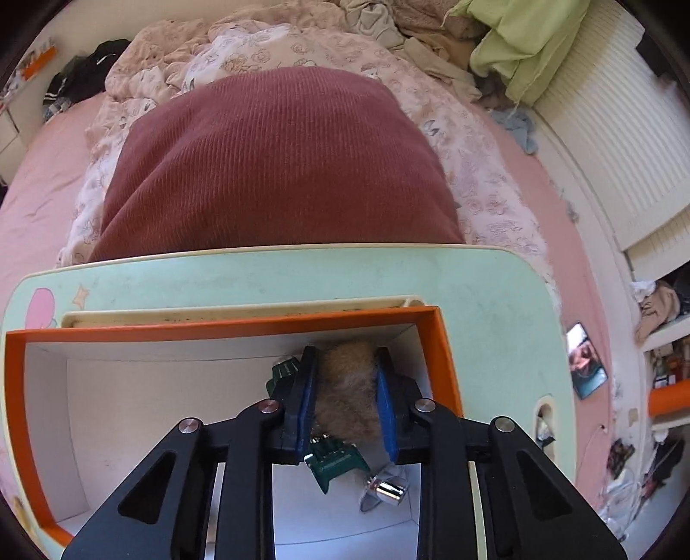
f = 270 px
Prompt: How far into the scene is the spot at pixel (x=508, y=141), counting from the camera? Roughly is fine. Tell me briefly.
Response: I'd say 58 cm.

Prompt: Judging by depth only, is the spot at pixel (x=417, y=409) nearer to the viewer than the spot at pixel (x=185, y=103)? (yes/no)
Response: Yes.

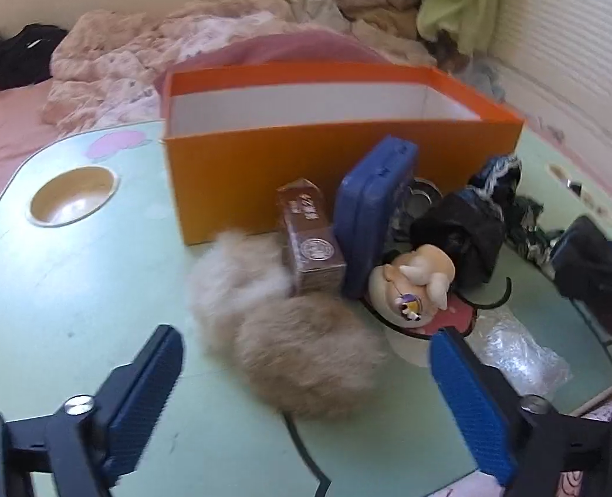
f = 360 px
Prompt: How far into the scene is the spot at pixel (x=477, y=315), counting from the camera? Roughly is fine. Tell me briefly.
Response: I'd say 17 cm.

Prompt: Judging by depth only, is the spot at pixel (x=157, y=128) nearer to the viewer than the spot at pixel (x=553, y=44)? (yes/no)
Response: Yes.

